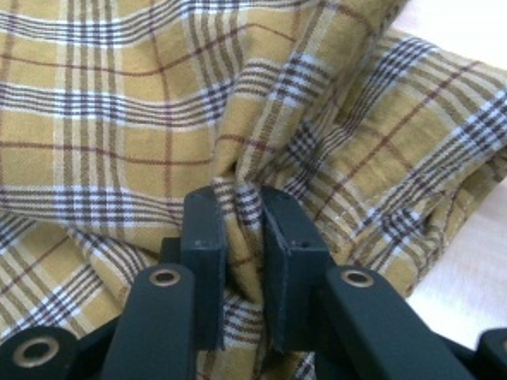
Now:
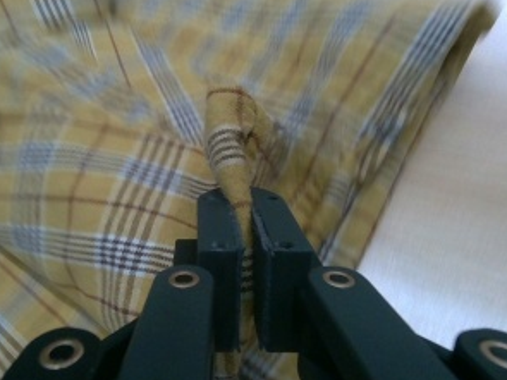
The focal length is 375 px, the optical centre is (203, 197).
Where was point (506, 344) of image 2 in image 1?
on the gripper
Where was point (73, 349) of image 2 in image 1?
on the gripper
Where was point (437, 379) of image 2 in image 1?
on the gripper
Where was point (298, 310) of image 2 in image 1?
on the gripper
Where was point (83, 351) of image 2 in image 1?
on the gripper
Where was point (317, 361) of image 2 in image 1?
on the gripper
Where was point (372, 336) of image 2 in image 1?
on the gripper
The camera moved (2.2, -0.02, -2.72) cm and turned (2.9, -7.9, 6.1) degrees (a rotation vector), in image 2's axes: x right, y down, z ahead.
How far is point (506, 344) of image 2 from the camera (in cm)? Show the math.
Same point in image 1: it moves with the camera, so can't triangulate
Depth by eye ≈ 5.6 cm
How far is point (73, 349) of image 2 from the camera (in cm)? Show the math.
Same point in image 1: it moves with the camera, so can't triangulate
Depth by eye ≈ 5.8 cm
